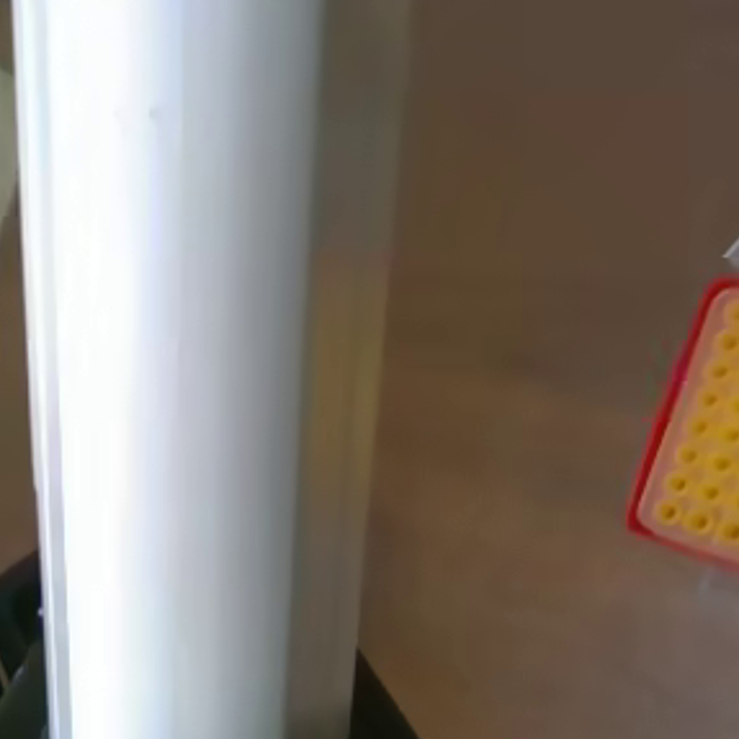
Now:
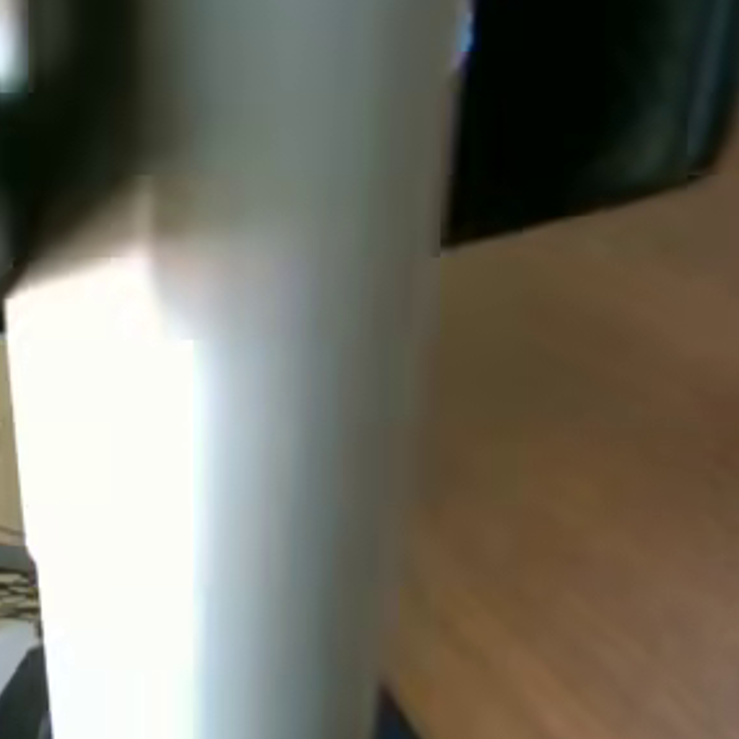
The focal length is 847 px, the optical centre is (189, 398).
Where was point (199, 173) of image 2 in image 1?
moved
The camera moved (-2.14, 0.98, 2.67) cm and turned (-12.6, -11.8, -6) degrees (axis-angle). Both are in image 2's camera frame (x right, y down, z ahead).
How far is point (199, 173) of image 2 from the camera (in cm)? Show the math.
Match in image 1: it moved, so can't triangulate
Depth ≈ 4.4 cm
